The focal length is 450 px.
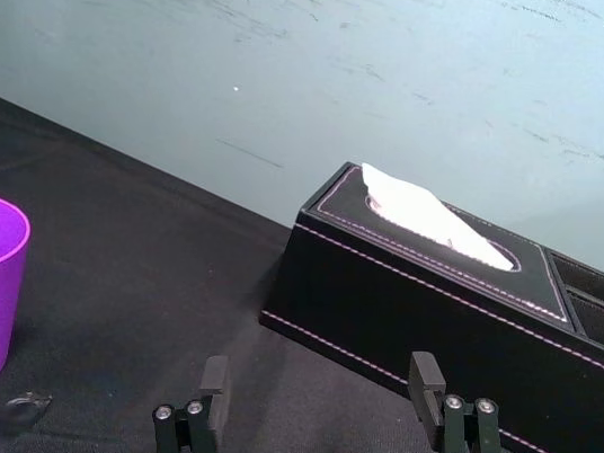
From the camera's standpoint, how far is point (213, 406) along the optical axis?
0.501 ft

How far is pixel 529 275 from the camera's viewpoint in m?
0.29

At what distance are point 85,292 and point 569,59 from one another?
1.890ft

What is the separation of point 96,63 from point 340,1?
1.410 ft

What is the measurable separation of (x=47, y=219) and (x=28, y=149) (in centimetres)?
12.2

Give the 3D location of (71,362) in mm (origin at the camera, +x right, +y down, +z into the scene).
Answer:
(-126, 75, 238)

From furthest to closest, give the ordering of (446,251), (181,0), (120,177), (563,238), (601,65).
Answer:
(181,0), (563,238), (601,65), (120,177), (446,251)

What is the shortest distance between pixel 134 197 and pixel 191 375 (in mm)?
205

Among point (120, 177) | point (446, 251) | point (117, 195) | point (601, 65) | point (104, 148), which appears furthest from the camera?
point (601, 65)

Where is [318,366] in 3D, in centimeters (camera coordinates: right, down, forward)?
(1.1, 9.4, 29.5)

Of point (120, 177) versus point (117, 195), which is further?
point (120, 177)

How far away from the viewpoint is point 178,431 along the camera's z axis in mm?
148

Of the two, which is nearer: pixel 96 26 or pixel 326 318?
pixel 326 318

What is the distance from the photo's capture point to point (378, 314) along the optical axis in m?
0.28

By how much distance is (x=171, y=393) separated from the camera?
0.24 m

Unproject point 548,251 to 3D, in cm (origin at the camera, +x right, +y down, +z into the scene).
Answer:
(18.9, 2.0, 34.2)

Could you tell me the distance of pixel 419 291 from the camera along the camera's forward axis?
26.2 centimetres

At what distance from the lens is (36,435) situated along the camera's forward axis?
0.20 metres

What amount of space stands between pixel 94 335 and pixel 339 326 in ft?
0.50

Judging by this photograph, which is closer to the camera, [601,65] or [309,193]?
[601,65]

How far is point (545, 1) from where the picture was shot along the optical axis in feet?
1.71

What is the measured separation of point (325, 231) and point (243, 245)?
0.464 ft

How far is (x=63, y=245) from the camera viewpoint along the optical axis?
1.039 ft
